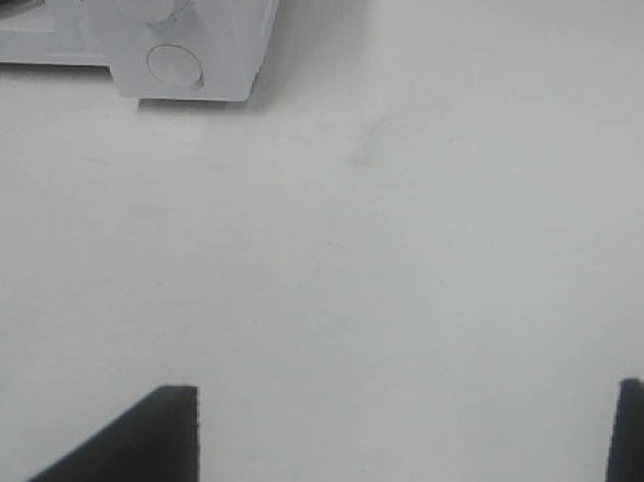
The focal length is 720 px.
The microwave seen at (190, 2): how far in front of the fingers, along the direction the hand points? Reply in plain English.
Around 38.5 centimetres forward.
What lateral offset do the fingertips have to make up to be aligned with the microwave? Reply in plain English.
For the microwave: 12.7 centimetres to the left.
